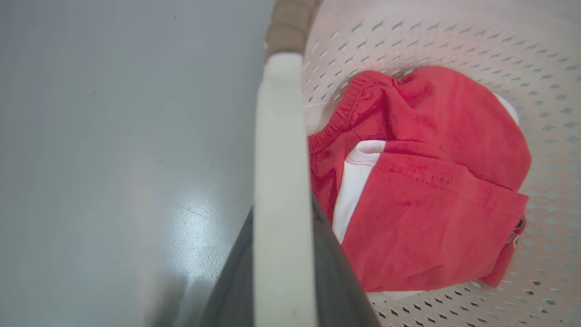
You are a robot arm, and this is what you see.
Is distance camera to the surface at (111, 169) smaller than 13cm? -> no
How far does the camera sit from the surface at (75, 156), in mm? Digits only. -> 315
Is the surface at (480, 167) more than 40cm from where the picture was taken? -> no
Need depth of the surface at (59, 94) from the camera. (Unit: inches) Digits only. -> 12.3
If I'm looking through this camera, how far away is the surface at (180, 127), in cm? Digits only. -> 35.5
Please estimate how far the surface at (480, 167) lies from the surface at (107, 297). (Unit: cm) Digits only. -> 50.0
